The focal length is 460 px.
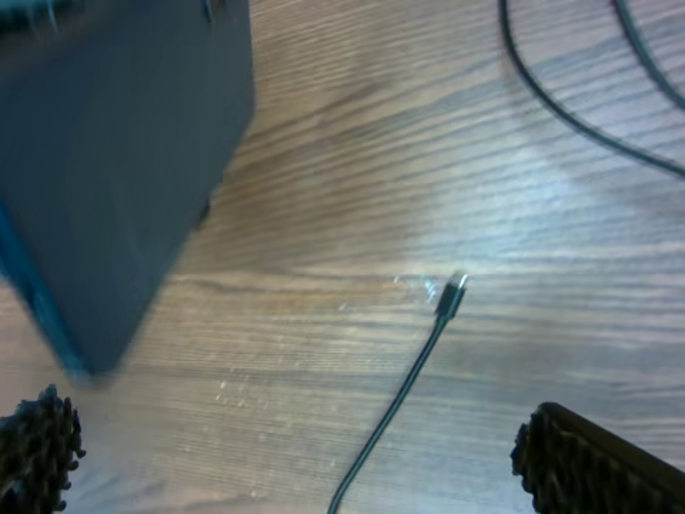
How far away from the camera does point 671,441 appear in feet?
0.813

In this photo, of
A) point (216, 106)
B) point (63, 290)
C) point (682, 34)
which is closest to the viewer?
point (63, 290)

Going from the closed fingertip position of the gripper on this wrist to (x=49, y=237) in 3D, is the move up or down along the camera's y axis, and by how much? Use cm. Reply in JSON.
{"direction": "up", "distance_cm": 3.8}

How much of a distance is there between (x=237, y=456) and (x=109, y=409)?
5.20 inches

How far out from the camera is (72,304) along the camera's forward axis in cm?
9.2

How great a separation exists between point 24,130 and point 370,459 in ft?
0.931

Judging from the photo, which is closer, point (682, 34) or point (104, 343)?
point (104, 343)

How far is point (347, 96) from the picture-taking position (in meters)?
0.317

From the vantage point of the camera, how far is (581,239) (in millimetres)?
265

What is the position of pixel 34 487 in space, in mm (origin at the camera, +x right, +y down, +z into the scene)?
(-54, 40, 77)

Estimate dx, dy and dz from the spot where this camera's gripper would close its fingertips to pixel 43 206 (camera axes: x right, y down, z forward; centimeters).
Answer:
(-4.7, -4.4, -1.5)

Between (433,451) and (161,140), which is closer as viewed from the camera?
(161,140)

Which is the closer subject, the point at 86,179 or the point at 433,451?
the point at 86,179

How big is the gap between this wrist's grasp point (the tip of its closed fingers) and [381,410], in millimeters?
218

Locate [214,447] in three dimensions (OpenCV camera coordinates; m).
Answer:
(-0.097, 0.144, 0.344)

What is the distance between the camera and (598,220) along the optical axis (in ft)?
0.860

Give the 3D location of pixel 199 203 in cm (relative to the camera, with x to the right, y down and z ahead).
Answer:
(-4.9, -1.8, 15.4)

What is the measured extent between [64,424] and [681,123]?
0.300m

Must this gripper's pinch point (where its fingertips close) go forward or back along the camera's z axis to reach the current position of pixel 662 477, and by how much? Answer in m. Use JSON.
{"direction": "back", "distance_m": 0.027}

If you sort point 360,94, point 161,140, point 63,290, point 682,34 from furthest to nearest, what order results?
point 360,94
point 682,34
point 161,140
point 63,290

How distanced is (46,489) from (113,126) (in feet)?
0.242

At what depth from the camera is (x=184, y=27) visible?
0.127 metres

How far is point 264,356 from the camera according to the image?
13.08 inches

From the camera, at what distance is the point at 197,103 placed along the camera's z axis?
141 mm

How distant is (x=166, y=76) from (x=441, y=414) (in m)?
0.246

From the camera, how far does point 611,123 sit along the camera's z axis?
262 mm

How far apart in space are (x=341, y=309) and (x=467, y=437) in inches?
4.29
